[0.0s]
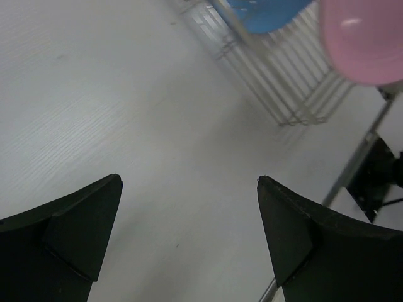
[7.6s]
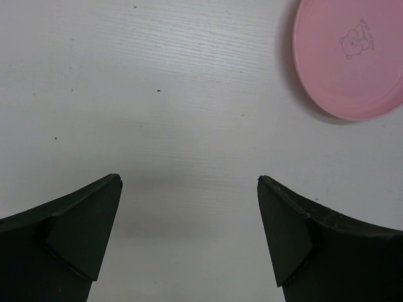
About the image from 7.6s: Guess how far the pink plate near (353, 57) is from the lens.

12.7 inches.

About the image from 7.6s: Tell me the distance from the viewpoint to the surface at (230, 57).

11.9 inches.

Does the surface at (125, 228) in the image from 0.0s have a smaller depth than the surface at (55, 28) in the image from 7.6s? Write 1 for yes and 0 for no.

0

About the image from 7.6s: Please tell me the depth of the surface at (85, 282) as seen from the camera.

4.2 inches.

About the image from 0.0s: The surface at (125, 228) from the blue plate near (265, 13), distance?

17.9 inches.

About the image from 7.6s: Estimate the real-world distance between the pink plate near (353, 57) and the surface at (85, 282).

15.0 inches.

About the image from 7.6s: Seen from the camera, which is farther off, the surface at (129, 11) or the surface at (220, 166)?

The surface at (220, 166).

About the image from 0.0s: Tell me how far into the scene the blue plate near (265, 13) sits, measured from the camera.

18.2 inches.

